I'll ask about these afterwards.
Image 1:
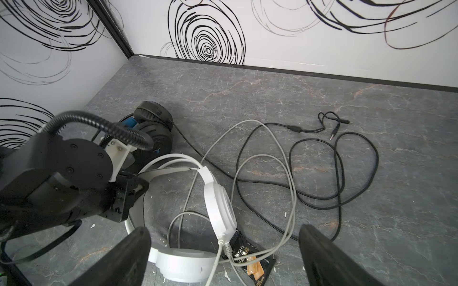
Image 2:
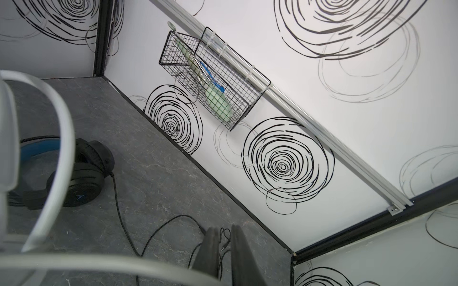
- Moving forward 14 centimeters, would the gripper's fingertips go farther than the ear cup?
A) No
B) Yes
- A) No
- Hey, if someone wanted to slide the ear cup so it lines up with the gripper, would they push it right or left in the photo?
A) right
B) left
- A) right
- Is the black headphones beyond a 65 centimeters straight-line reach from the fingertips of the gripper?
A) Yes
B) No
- B) No
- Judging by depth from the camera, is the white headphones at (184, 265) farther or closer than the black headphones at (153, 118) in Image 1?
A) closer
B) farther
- A) closer
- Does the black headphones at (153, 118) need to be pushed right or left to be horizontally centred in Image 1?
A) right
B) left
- A) right
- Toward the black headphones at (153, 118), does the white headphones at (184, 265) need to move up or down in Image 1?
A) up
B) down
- A) up
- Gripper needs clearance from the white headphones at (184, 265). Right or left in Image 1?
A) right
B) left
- A) right
